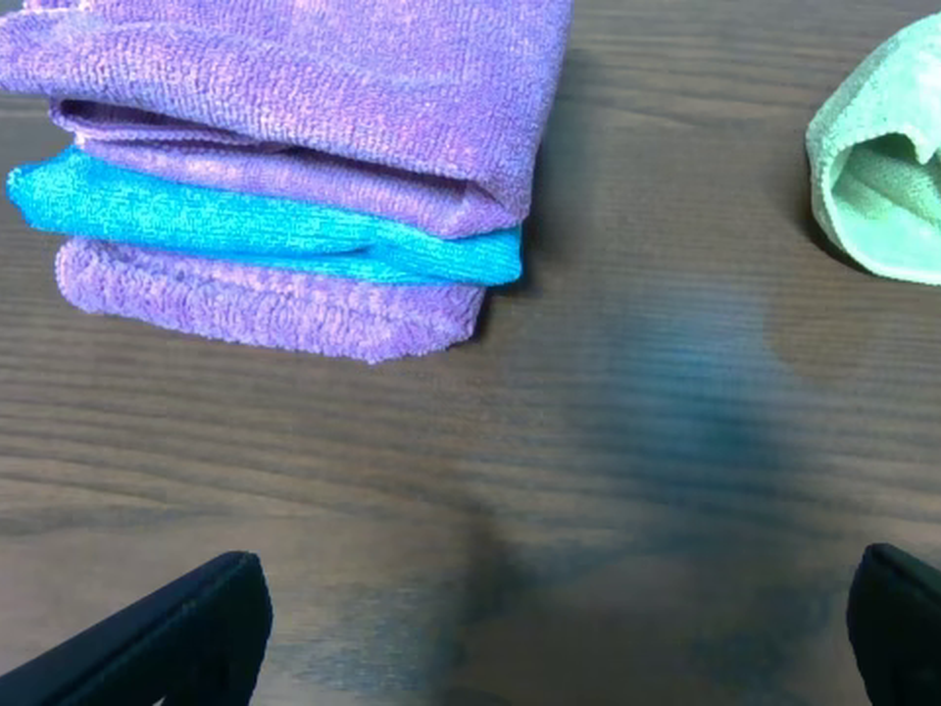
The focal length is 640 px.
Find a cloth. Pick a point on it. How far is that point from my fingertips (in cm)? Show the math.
Where the fingertips would meet: pixel (542, 579), depth ≈ 9.5 cm
Cloth: pixel (353, 104), depth ≈ 16.1 cm
Forward = object depth - fingertip depth = 16.1 - 9.5 = 6.6 cm
Right of the fingertips ≈ -4.9 cm
Down from the fingertips ≈ -9.7 cm
Straight-line distance = √(forward² + right² + down²) = √(6.6² + (-4.9)² + (-9.7)²) = 12.7 cm
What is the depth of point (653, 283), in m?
0.236
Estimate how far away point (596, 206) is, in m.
0.257
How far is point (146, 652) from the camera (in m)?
0.073
